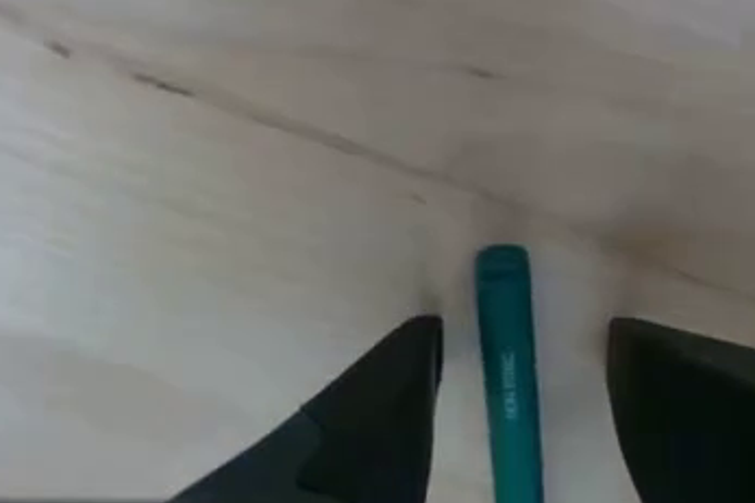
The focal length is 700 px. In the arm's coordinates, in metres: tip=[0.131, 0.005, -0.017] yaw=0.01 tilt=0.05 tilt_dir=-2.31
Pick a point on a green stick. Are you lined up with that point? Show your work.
Green stick: pixel (508, 430)
Where the gripper would land: (533, 349)
Gap right in the image ≈ -0.004 m
Gap up in the image ≈ -0.012 m
Image right, in the arm's axes = (cos(yaw), sin(yaw)) = (cos(0.01), sin(0.01)) = (1.000, 0.010)
Image up, in the arm's axes = (-sin(yaw), cos(yaw)) = (-0.010, 1.000)
Move = gap right · image right + gap up · image up = -0.004 · (1.000, 0.010) + (-0.012) · (-0.010, 1.000) = (-0.004, -0.012) m
Target = tip + move = (0.131, 0.005) + (-0.004, -0.012) = (0.127, -0.007) m
Distance to move = √((-0.004)² + (-0.012)²) = 0.013 m
Lined up (within 0.02 m)? 0.013 < 0.02, so yes
